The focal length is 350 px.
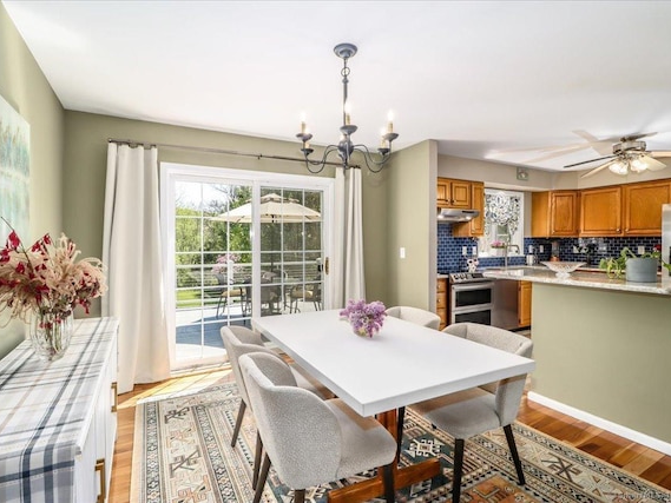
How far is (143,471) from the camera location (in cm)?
203

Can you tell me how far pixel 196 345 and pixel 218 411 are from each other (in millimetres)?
1077

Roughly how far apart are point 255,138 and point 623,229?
5.17 meters

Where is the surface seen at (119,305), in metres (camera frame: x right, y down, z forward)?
(-1.88, 0.47, 3.07)

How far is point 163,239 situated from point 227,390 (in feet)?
4.99

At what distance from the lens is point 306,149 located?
208 centimetres

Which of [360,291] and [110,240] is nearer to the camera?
[110,240]

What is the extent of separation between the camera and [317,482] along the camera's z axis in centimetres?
136

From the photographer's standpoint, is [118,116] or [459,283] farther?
[459,283]

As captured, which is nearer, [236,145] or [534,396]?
[534,396]

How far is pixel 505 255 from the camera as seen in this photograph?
558cm

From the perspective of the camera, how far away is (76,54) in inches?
84.2

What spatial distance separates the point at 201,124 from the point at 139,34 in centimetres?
146

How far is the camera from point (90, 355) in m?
1.66

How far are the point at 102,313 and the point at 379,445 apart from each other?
2.74 meters

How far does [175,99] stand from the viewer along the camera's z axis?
279 cm

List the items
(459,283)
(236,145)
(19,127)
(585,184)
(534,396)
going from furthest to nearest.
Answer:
(585,184)
(459,283)
(236,145)
(534,396)
(19,127)

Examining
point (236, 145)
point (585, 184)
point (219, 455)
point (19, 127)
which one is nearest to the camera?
point (19, 127)

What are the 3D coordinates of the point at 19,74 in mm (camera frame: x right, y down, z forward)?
(-1736, -971, 1940)

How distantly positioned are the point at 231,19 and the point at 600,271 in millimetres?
5515

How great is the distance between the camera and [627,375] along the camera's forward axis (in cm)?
239

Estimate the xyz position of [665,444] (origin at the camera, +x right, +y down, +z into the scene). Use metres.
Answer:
(2.06, 1.21, 2.20)

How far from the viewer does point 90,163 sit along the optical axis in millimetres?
3096
